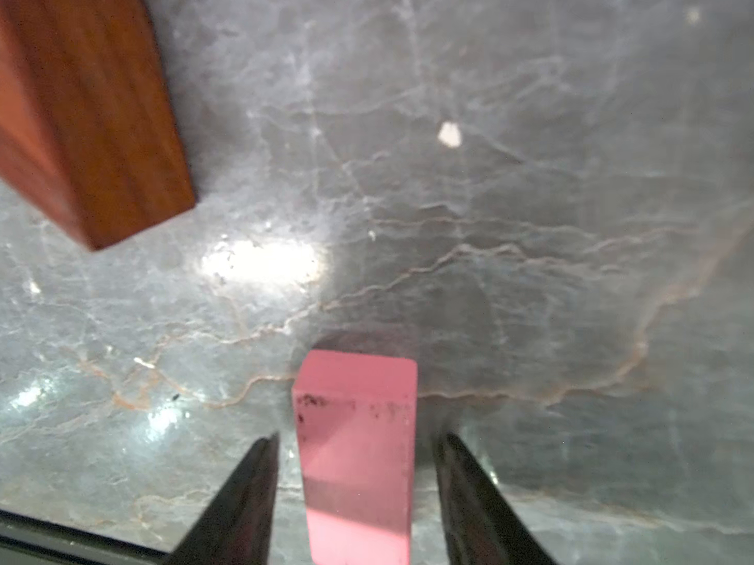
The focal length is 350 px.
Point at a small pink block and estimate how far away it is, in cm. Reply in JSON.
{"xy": [352, 392], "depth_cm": 7.8}
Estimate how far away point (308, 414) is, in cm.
8.0
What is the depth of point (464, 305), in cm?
8.0
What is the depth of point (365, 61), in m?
0.07
